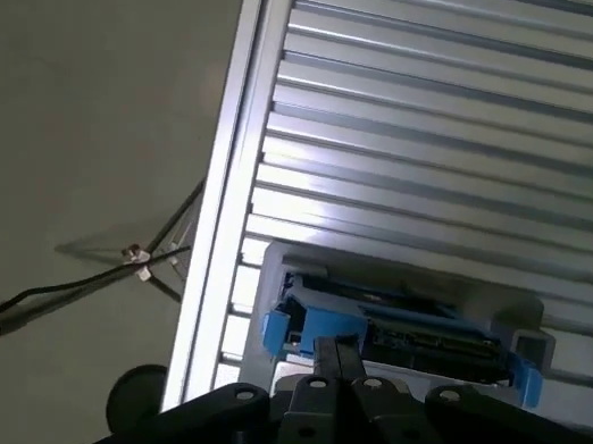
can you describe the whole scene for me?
a black gripper is reaching in from the bottom of the view toward a grey holder with a blue and black device in it. the holder sits on a shiny ribbed metal surface. off to the left there's a plain floor with a tripod-like stand and a dark cable.
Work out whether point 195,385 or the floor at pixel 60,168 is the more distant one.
floor at pixel 60,168
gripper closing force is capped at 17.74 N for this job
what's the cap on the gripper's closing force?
the closing force is capped at 17.74 N.
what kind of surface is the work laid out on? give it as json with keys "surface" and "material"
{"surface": "ribbed table top", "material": "metal"}
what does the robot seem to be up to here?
handling a blue and black part in a grey holder
